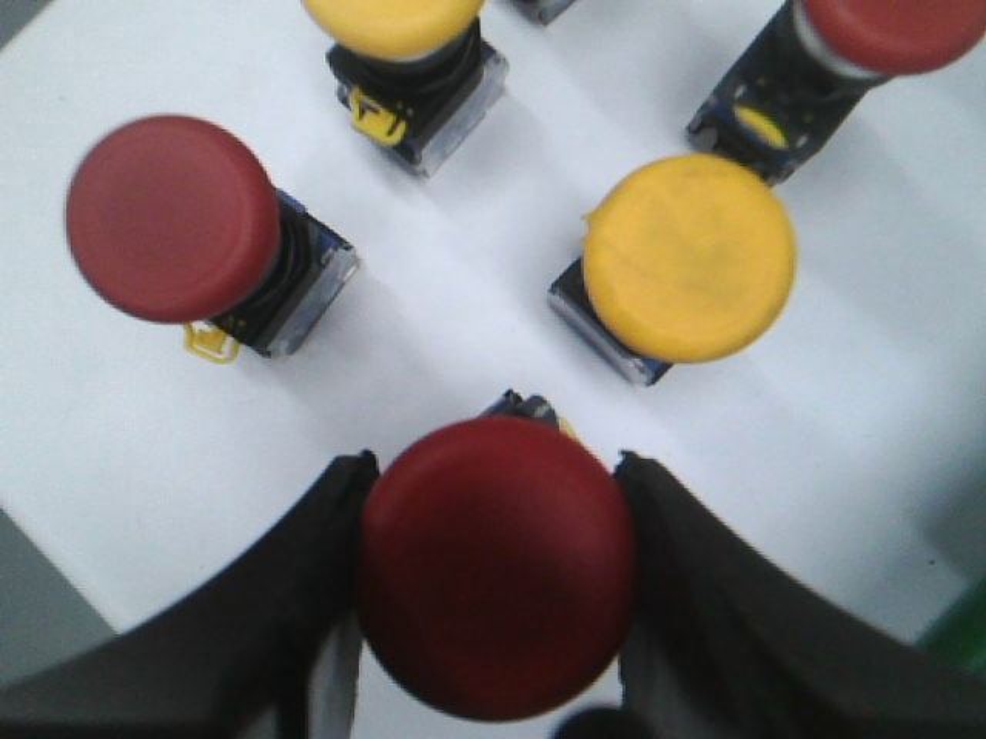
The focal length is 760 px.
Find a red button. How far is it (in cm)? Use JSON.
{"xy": [173, 227], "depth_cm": 13.7}
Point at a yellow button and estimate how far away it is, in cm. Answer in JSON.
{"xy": [689, 239], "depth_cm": 13.7}
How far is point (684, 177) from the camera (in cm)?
13.7
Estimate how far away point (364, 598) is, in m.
0.094
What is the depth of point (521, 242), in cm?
21.4
